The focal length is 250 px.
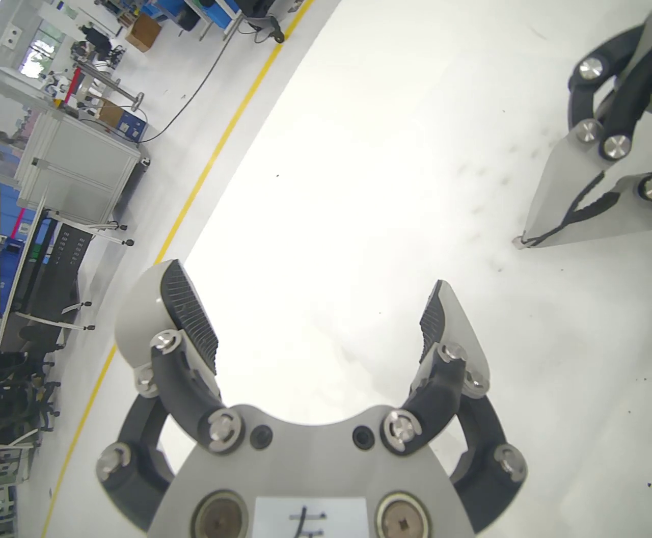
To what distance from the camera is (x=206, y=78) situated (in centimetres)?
214.7

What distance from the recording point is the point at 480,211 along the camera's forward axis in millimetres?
196

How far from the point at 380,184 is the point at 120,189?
3.01 meters

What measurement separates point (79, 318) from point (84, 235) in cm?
125.3

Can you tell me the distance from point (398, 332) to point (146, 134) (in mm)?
3508

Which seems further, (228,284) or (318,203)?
(228,284)

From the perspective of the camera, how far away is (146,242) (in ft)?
6.82

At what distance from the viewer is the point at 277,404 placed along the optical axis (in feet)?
0.84

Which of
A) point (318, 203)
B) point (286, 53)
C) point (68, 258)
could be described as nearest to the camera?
point (318, 203)

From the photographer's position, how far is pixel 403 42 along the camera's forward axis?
0.27 metres

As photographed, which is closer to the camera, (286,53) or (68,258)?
(286,53)

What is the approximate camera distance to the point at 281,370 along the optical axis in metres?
0.26

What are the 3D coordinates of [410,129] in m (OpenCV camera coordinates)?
(0.095, -0.141, 0.241)

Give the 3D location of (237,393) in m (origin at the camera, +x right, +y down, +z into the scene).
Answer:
(-0.095, 0.148, 0.287)

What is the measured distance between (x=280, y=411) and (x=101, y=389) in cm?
274.3

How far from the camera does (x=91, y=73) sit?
2.83 metres

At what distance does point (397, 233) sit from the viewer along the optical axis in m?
0.23
